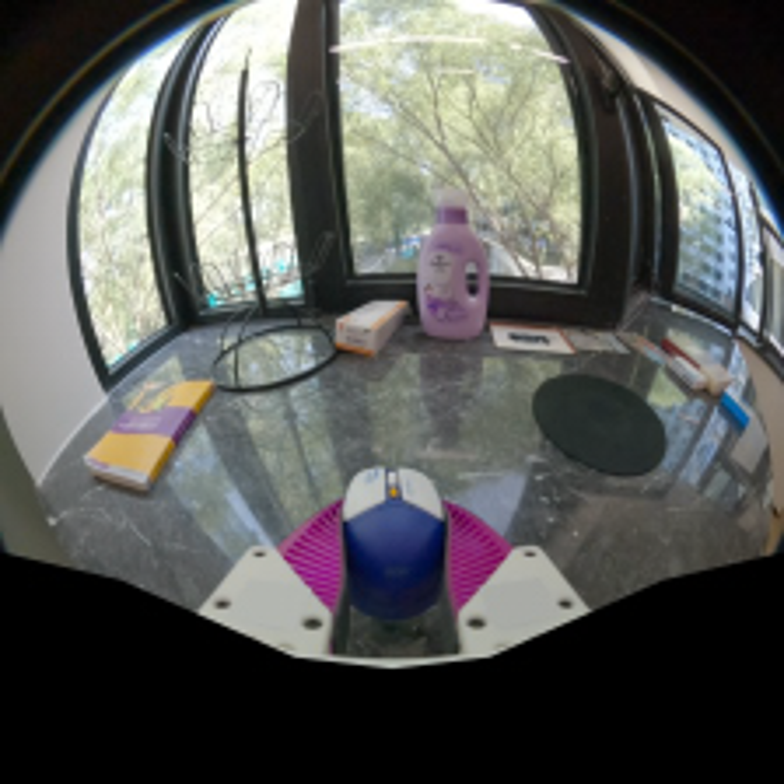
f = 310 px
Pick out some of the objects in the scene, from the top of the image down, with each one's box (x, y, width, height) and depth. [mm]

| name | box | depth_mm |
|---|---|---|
| purple detergent bottle | [416, 189, 74, 151] | 524 |
| black wire rack | [175, 231, 161, 161] | 750 |
| white orange box | [336, 301, 74, 56] | 491 |
| white card | [490, 322, 84, 32] | 550 |
| black round mat | [532, 374, 133, 102] | 328 |

